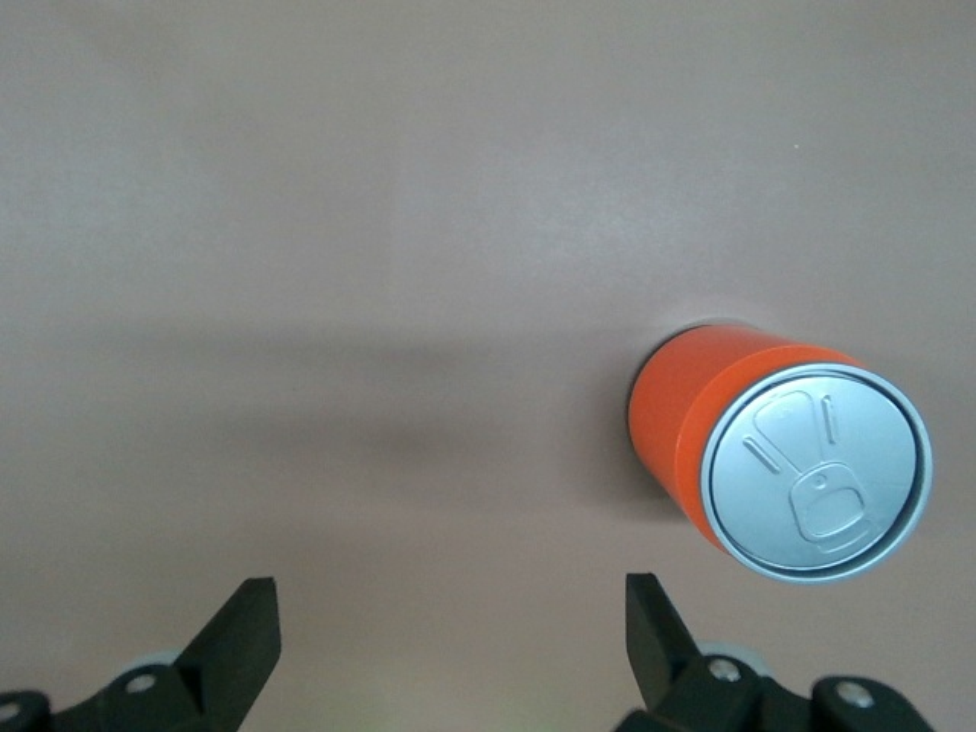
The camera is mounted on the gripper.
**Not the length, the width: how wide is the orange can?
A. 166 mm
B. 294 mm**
A

